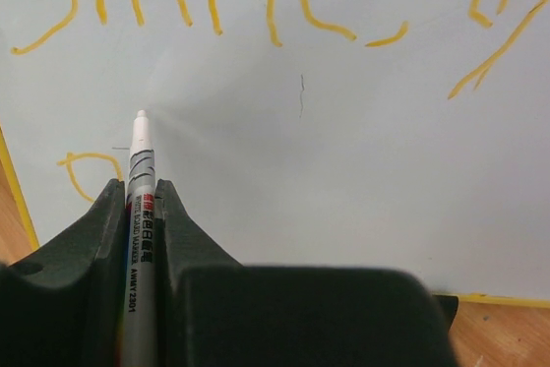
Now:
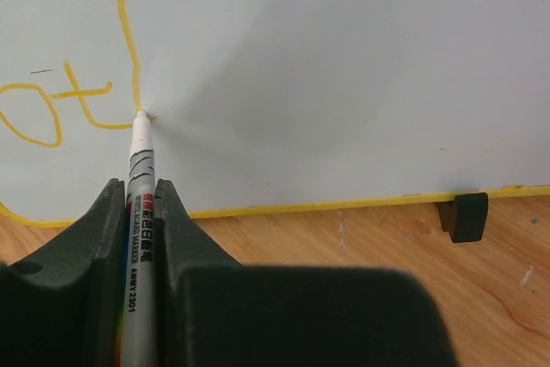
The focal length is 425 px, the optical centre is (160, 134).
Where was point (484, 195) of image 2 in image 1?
[456, 298]
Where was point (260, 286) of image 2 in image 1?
on the gripper
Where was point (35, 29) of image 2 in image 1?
[129, 115]
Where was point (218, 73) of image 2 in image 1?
[268, 172]
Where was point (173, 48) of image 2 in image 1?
[237, 148]
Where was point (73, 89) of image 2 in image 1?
hidden
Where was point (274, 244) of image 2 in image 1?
hidden
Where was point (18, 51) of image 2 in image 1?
[107, 129]
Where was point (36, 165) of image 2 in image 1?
hidden
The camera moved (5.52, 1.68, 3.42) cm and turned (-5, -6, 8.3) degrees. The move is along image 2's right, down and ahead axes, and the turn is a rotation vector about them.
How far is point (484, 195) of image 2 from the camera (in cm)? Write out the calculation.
In image 1: (456, 298)
Lens distortion: small
With the camera's turn undone = (456, 298) rotated by (5, 6, -8.3) degrees = (538, 219)
Parallax in x = 538 − 484 = 54 px
Pixels from centre = 538 − 160 = 378 px
Depth = (focal length × move right − pixels from centre × move ahead) ÷ parallax = (425 × 5.52 − 378 × 3.42) ÷ 54 = (2346 − 1292.76) ÷ 54 = 1053.24 ÷ 54 = 19.5 cm
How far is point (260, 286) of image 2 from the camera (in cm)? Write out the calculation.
In image 1: it moves with the camera, so can't triangulate
Depth by eye ≈ 3.4 cm
